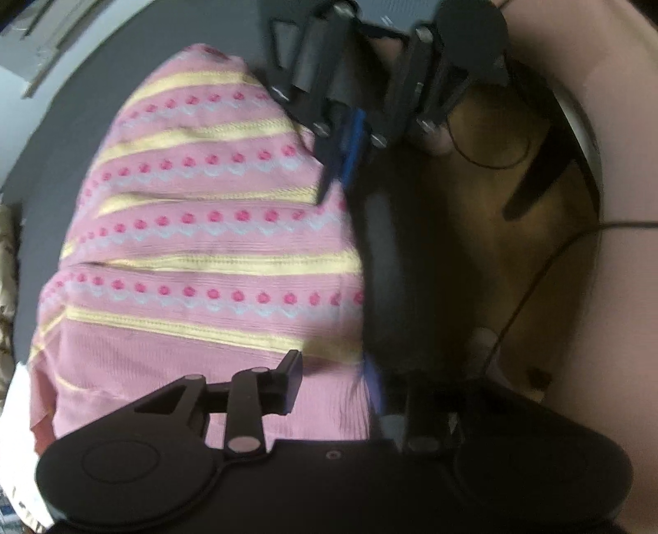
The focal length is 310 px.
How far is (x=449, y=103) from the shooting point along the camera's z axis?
0.128 meters

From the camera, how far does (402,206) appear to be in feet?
0.613

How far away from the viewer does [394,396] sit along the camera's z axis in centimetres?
9.9

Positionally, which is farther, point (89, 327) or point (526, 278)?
point (526, 278)

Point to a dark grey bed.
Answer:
[61,148]

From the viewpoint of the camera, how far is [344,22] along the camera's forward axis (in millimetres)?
99

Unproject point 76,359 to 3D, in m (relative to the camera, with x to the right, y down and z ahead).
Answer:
(-0.193, 0.058, 0.162)

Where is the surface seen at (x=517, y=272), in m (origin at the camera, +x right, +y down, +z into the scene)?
(0.410, -0.022, 0.600)

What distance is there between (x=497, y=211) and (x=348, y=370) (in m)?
0.627

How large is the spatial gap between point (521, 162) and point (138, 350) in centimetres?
83.5

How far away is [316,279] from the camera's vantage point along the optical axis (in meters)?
0.173

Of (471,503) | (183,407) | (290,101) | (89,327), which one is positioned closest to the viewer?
(471,503)

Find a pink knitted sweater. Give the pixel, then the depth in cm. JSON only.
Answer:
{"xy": [214, 229], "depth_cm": 17.1}

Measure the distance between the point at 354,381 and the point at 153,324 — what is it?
13.3 cm

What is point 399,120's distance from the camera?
13.6 cm

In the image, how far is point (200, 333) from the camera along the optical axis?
0.177 meters

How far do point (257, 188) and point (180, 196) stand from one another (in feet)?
0.171

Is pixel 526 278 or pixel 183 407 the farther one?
pixel 526 278

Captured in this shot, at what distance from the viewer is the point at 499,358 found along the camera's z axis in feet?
1.879
